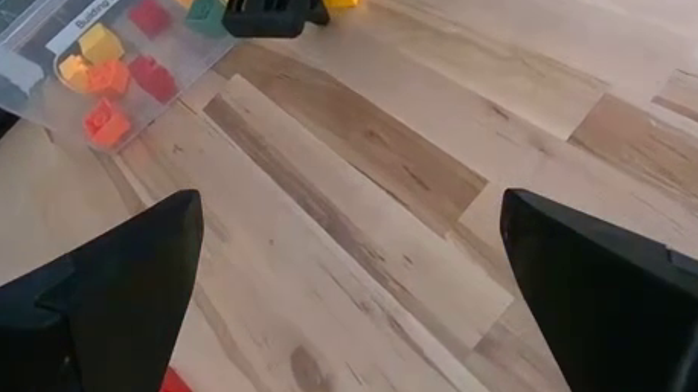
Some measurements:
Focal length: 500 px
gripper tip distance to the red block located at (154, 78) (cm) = 34.5
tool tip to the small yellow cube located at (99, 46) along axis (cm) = 26.7
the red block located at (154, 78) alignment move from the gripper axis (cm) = 14.3 left, then 5.6 down
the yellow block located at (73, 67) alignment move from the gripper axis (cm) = 18.7 left, then 3.4 down
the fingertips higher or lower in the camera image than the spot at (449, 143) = lower
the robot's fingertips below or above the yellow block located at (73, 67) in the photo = below
